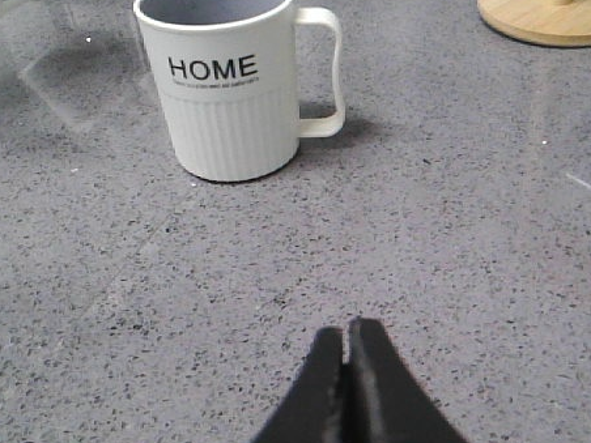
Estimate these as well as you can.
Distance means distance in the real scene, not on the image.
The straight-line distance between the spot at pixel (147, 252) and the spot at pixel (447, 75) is 24.4 centimetres.
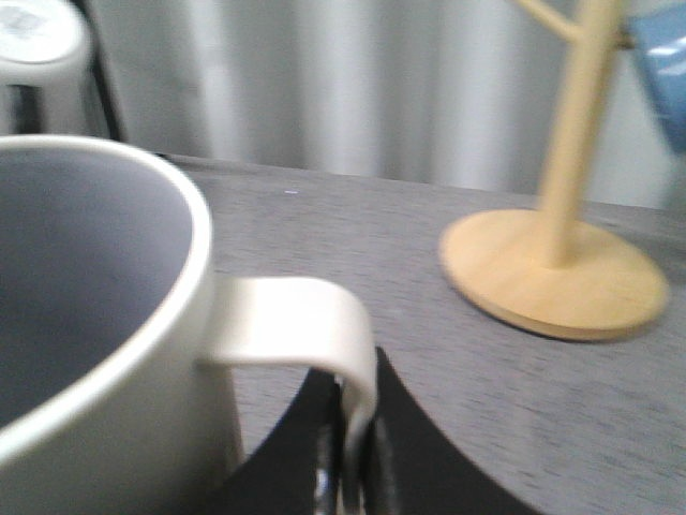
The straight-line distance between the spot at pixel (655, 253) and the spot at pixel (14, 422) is 36.7 centimetres.
